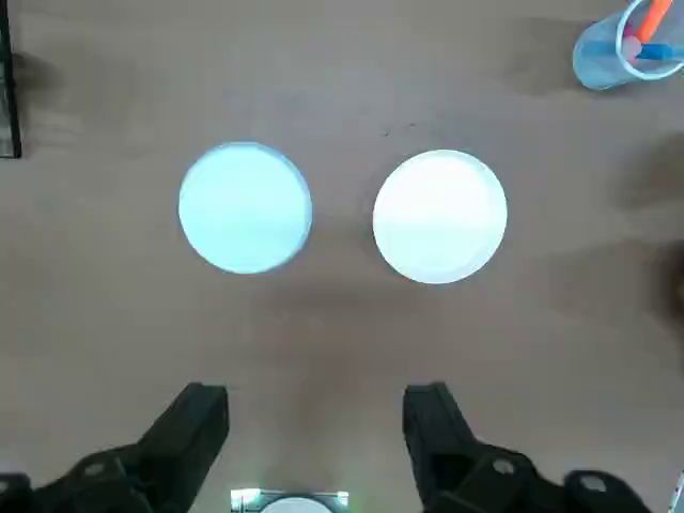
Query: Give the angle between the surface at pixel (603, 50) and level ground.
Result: Roughly 84°.
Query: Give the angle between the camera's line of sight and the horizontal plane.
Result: Roughly 76°.
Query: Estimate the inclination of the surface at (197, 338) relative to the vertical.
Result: Roughly 90°.
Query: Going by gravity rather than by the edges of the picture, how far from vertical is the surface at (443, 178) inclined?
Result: Roughly 71°.
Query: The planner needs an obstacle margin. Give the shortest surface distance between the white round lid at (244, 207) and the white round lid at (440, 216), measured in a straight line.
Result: Roughly 8.4 centimeters.
